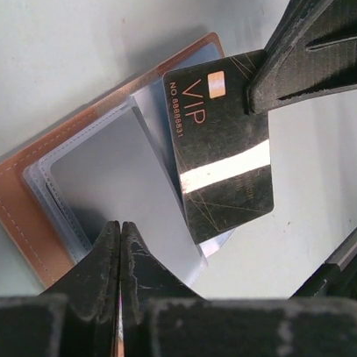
far object the black VIP card near 220,151 vs point 10,140:
the black VIP card near 220,151
point 42,94-point 249,115 closer to camera:
point 42,94
point 68,241 distance from lens:
14.1 cm
point 301,10 observed depth:
18.0 cm
distance camera to point 15,274:
13.1 cm
